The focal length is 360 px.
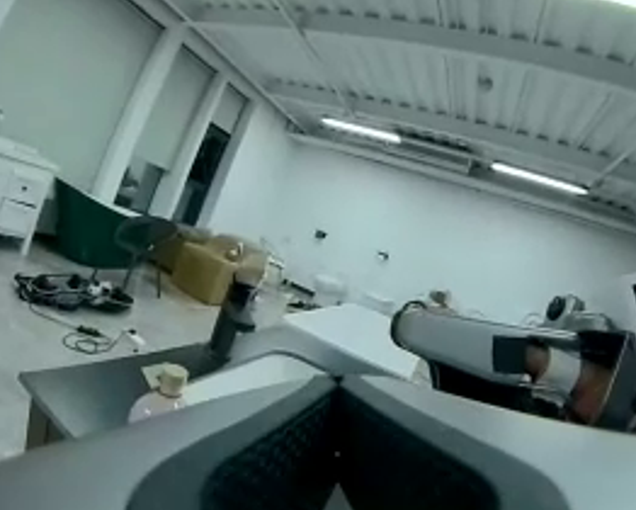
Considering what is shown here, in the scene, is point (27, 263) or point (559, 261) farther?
point (559, 261)

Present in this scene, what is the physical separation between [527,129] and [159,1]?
423.4 centimetres

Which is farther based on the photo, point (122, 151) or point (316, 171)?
point (316, 171)

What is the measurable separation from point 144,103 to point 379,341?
3352 mm

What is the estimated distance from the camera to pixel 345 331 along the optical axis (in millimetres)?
2214

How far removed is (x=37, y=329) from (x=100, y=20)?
2.835 m

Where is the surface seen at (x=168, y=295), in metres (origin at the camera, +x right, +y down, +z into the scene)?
(-1.396, 0.395, 3.326)

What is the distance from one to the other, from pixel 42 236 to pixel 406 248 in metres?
4.372

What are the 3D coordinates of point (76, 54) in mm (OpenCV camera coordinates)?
(-2254, -1778, 2707)

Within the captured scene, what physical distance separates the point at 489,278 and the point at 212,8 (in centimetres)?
477.1

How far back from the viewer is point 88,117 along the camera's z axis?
3.124m

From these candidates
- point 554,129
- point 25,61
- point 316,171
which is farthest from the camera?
point 316,171

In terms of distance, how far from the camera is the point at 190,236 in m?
3.890

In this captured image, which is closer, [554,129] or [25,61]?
[25,61]

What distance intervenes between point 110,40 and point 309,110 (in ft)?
8.919

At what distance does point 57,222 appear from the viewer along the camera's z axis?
9.713 ft

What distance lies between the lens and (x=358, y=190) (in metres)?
5.205

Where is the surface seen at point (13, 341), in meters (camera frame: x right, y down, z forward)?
(-1.521, 0.474, 1.543)

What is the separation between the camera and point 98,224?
2.889m

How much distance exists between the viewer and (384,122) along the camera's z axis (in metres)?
4.509

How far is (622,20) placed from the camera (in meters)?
1.541

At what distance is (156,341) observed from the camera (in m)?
2.345

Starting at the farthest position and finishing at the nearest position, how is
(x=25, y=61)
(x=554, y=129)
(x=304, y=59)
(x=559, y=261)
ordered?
(x=559, y=261) > (x=304, y=59) > (x=554, y=129) > (x=25, y=61)
